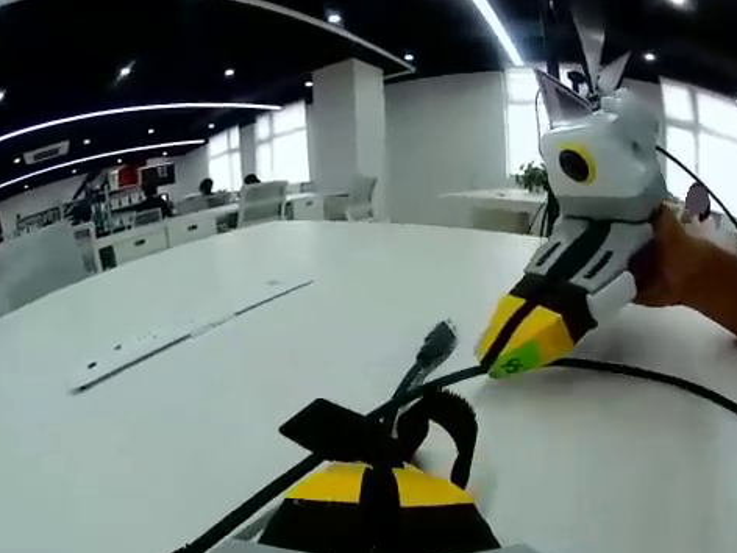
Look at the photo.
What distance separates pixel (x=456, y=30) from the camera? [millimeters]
3102 mm.
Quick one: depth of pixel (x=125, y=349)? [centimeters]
Somewhere near 24.4 cm.
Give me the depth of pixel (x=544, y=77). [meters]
Roughly 0.576 m from the viewpoint.
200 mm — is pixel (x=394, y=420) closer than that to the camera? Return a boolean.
true
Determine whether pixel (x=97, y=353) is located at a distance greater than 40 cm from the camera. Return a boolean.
false
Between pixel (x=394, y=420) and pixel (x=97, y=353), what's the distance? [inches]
About 11.4 in, straight-line.
